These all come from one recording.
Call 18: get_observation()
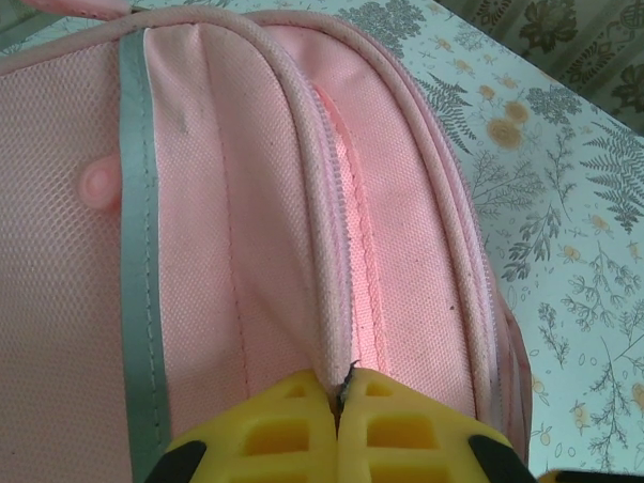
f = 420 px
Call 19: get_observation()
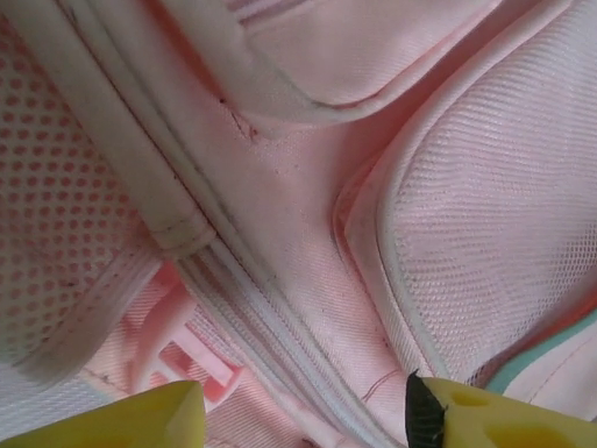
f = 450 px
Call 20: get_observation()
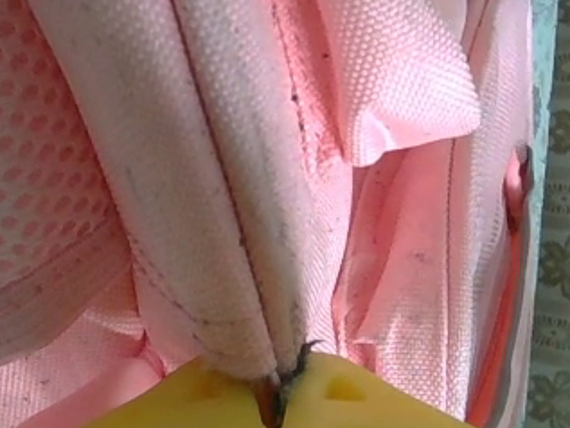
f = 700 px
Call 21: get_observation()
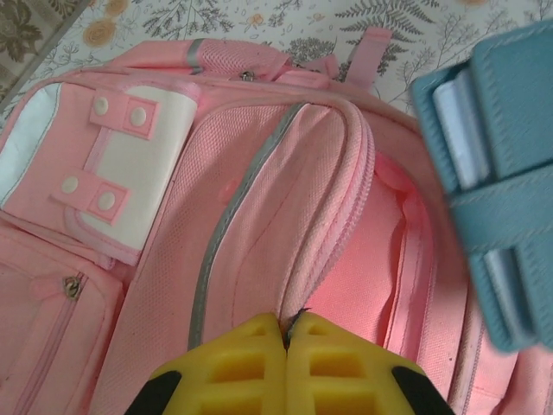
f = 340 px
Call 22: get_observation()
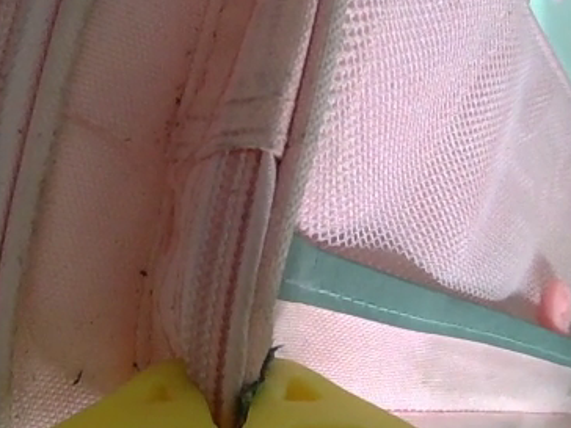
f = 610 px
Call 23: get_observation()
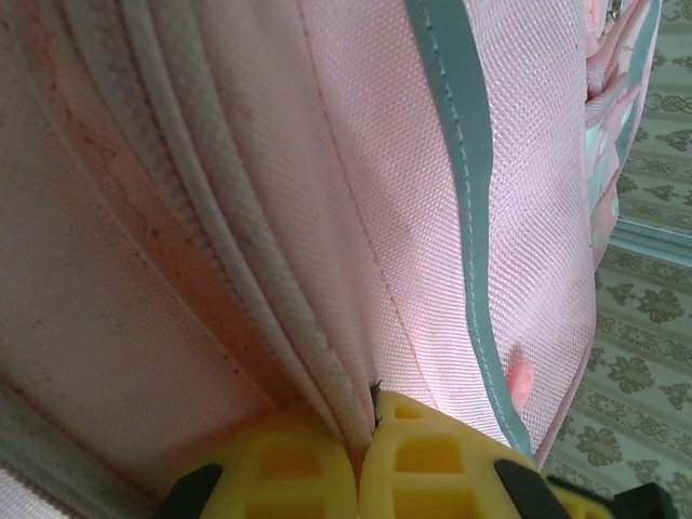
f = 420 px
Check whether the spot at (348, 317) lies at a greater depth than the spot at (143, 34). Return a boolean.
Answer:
true
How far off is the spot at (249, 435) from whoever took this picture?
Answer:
7.2cm
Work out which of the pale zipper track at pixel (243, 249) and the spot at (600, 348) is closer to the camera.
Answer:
the pale zipper track at pixel (243, 249)
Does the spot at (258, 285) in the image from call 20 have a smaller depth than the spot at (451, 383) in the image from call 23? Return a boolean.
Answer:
true
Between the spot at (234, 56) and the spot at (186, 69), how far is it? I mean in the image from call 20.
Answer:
0.5cm
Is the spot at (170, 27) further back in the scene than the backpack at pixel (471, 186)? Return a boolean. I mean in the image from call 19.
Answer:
false
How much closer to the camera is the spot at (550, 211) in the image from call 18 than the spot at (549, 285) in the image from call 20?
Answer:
35.4cm
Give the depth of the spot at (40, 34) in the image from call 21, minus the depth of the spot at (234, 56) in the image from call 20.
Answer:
33.2cm
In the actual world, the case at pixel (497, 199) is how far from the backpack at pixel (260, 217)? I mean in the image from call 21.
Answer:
8.3cm
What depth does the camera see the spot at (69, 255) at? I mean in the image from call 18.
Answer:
10.8cm
